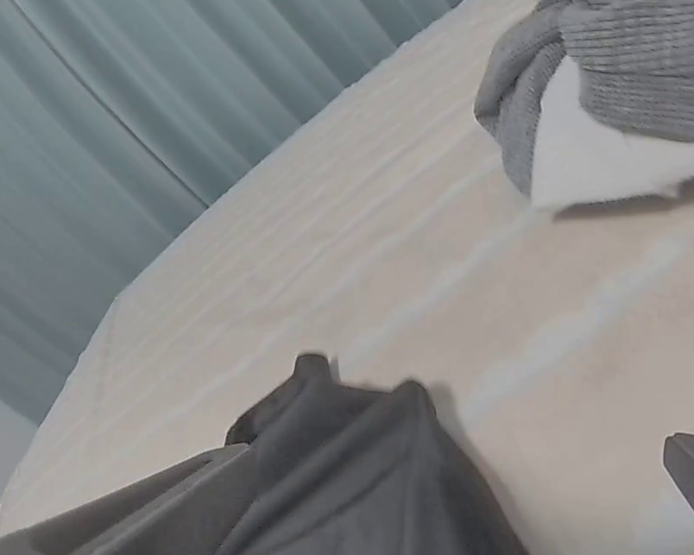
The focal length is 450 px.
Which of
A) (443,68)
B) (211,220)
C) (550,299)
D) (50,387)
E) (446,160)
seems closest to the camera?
(550,299)

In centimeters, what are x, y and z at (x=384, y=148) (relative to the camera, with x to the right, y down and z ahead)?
(3.7, -13.5, 45.8)

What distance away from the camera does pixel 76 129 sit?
53.78 inches

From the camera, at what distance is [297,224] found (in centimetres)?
48.1

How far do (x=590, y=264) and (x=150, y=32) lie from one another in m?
1.440

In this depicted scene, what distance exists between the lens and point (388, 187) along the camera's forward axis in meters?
0.368

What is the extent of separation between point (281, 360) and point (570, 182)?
0.209m

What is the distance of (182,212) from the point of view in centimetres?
151.0

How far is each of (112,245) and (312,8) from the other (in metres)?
1.075

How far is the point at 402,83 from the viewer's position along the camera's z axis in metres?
0.633

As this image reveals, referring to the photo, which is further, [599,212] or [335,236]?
[335,236]

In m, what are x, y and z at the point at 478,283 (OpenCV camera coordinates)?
(0.062, 0.004, 0.205)

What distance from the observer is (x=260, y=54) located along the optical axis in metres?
1.235

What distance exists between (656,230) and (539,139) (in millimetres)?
69

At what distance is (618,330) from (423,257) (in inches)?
5.30

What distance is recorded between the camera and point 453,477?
0.448 feet

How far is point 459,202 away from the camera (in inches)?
10.56

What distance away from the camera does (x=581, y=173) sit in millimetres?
161

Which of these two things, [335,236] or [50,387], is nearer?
[335,236]

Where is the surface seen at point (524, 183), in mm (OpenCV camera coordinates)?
(91, -48, 214)

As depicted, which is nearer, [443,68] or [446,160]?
[446,160]

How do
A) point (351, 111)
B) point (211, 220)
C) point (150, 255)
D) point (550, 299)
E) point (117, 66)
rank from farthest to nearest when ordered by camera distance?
1. point (150, 255)
2. point (117, 66)
3. point (211, 220)
4. point (351, 111)
5. point (550, 299)

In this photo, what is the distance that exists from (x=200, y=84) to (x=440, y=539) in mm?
1411
